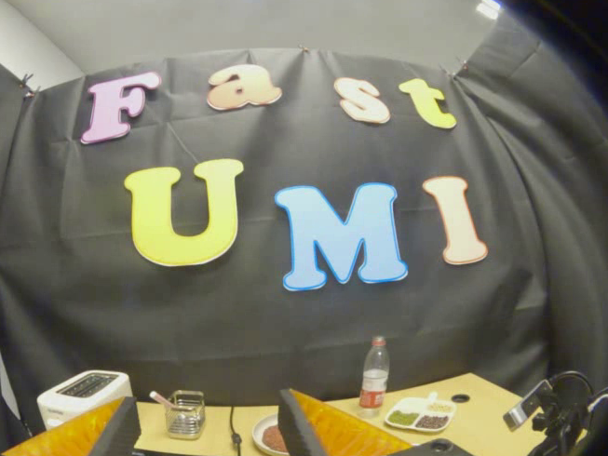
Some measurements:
**Range to point x=283, y=383? Tell me briefly.**
Point x=283, y=383 is at a depth of 0.730m.

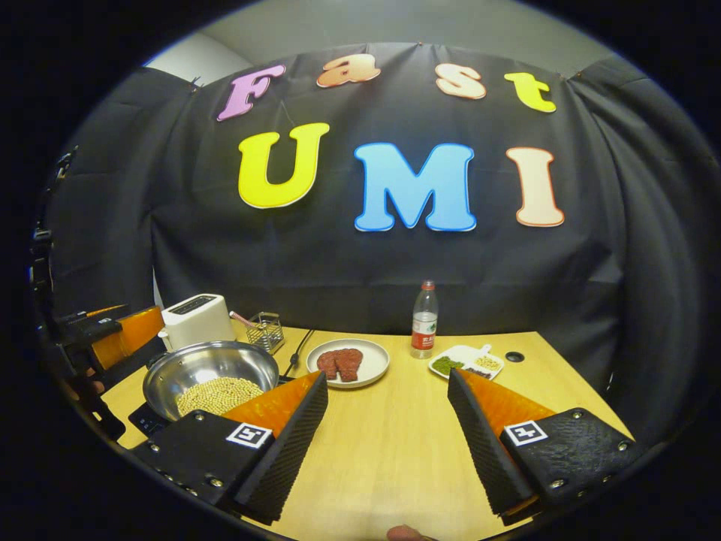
**Range to point x=294, y=364? Tell me briefly.**
Point x=294, y=364 is at a depth of 0.512m.

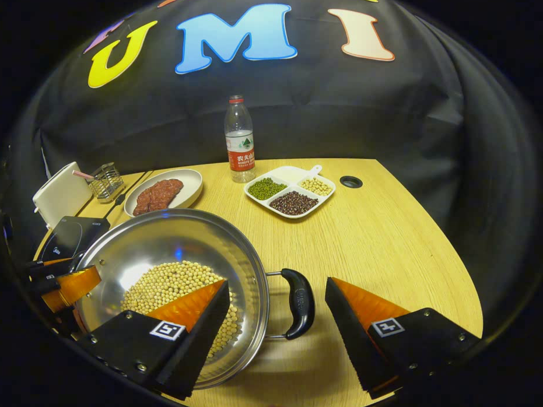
**Range to point x=182, y=197? Tell me briefly.**
Point x=182, y=197 is at a depth of 0.392m.

